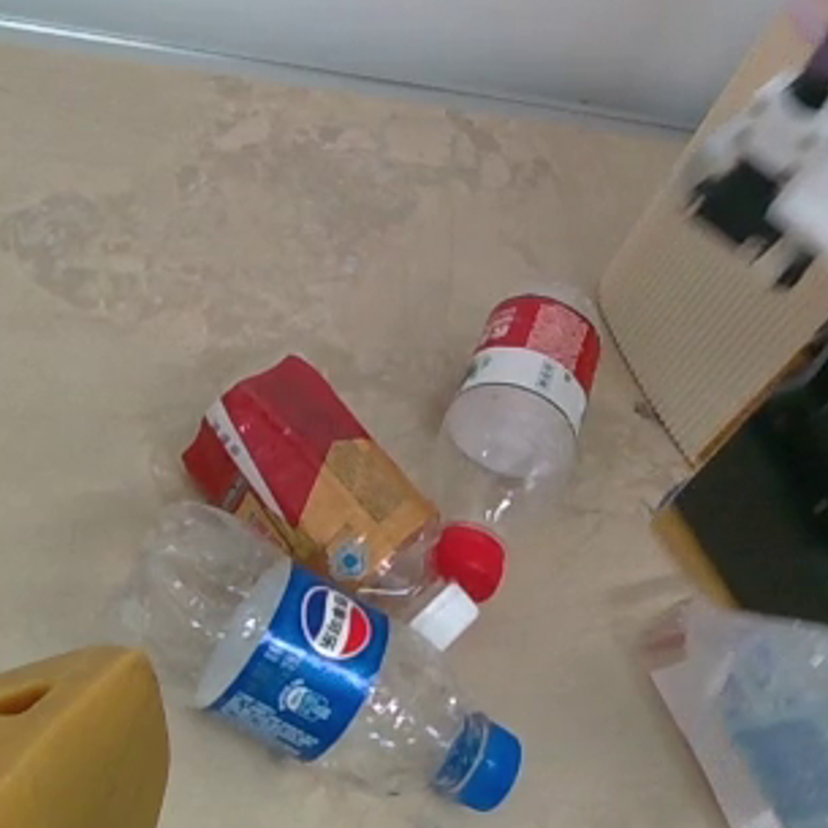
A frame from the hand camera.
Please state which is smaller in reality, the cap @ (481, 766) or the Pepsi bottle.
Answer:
the cap
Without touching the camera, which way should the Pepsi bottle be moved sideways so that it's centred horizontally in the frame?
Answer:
right
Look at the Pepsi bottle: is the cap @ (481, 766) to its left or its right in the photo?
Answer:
right
